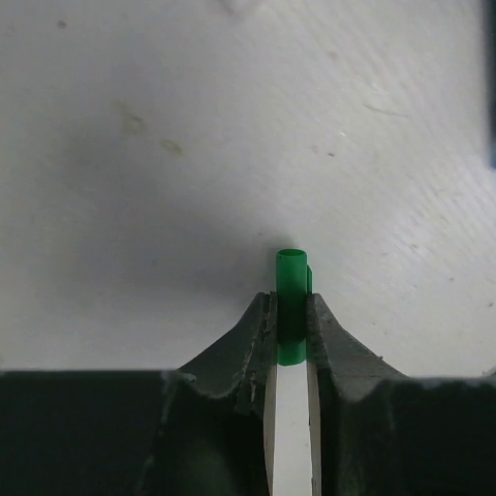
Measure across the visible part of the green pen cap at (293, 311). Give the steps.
Real size ≈ 4.1 cm
Edges: (293, 249), (293, 364)
Size in the image = 364 − 249 = 115 px
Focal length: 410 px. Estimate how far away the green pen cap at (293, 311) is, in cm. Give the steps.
Depth = focal length × real size ÷ size in the image = 410 × 4.1 ÷ 115 = 14.6 cm
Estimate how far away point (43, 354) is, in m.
0.151
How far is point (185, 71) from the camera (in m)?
0.113
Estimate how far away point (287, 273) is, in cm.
14.0
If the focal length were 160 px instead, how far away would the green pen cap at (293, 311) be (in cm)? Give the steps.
Depth = focal length × real size ÷ size in the image = 160 × 4.1 ÷ 115 = 5.7 cm
